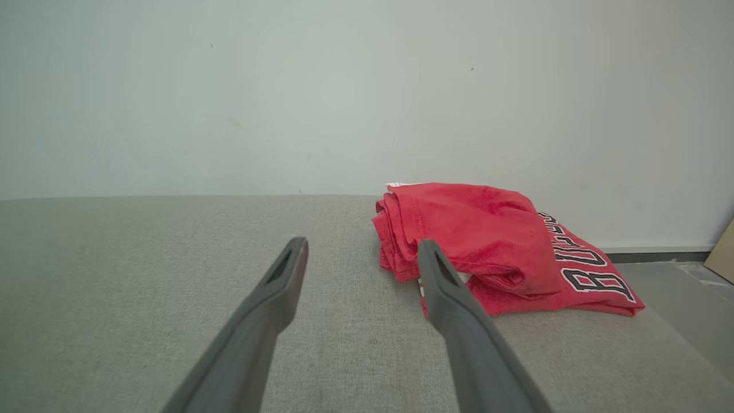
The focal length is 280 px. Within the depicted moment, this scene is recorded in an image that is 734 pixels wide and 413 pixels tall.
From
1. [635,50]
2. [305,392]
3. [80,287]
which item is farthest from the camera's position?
[635,50]

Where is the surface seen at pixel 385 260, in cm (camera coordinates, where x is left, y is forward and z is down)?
(-2.0, 26.3, 5.0)

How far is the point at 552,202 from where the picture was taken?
2.445ft

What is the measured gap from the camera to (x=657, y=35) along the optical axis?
22.03 inches

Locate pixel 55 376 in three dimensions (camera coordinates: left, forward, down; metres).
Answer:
(0.212, 0.182, 0.118)

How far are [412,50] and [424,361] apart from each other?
0.587 meters

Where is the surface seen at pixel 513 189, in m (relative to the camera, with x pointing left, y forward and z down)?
(-0.390, 0.725, -0.045)

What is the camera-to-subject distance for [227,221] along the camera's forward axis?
14.35 inches

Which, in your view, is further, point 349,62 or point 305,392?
point 349,62

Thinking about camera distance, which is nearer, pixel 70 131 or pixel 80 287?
pixel 80 287

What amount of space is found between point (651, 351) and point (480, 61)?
571 millimetres

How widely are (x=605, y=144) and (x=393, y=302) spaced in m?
0.749

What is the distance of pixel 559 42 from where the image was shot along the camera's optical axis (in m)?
0.576

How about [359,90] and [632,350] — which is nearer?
[632,350]

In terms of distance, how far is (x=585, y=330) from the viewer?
0.229m

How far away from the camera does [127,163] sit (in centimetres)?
69.7

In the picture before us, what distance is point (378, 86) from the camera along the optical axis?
2.024 ft

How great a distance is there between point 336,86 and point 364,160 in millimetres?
178

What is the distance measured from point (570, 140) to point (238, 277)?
0.775 m

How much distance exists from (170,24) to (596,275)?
0.818 meters

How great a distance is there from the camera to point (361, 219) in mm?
370

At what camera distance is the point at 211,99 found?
629 millimetres

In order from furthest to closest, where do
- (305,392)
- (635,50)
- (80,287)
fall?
(635,50) → (80,287) → (305,392)
